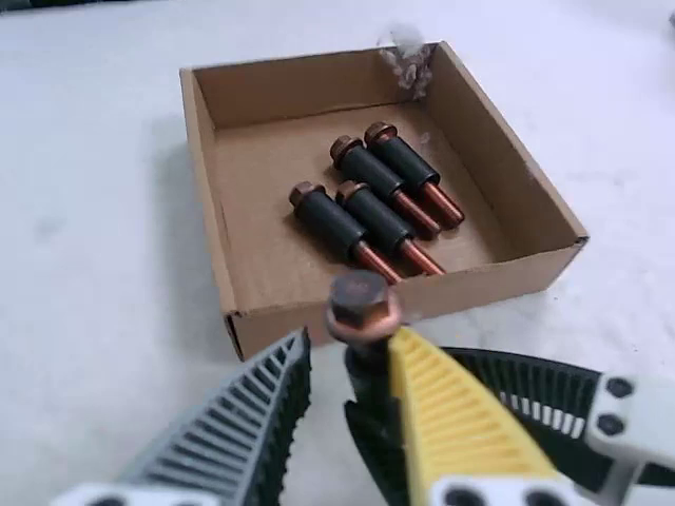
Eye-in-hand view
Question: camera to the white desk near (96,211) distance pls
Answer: 23.5 centimeters

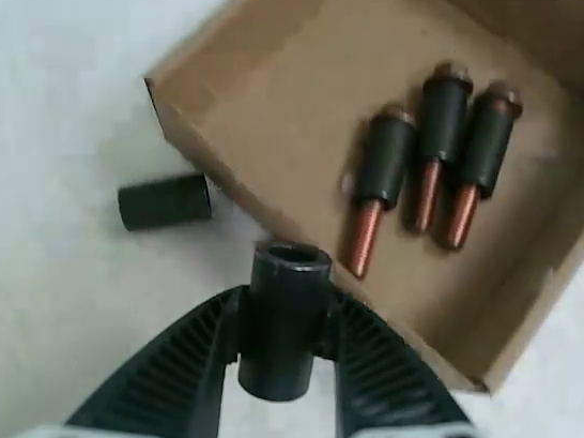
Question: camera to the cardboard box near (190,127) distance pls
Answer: 17.1 centimeters

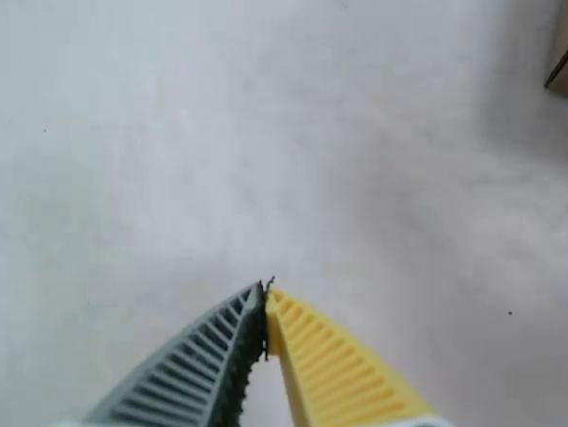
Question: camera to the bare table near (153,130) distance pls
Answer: 22.4 centimeters

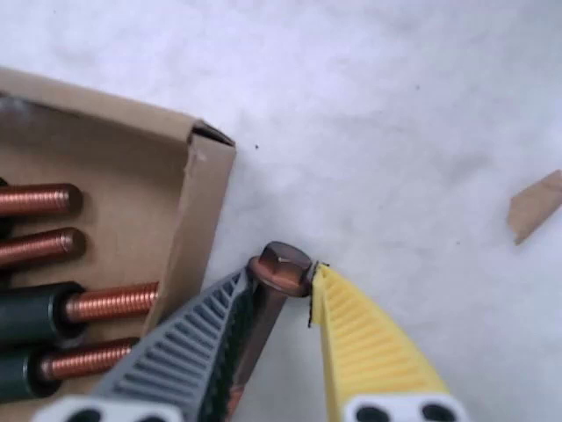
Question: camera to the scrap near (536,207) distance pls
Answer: 12.9 centimeters

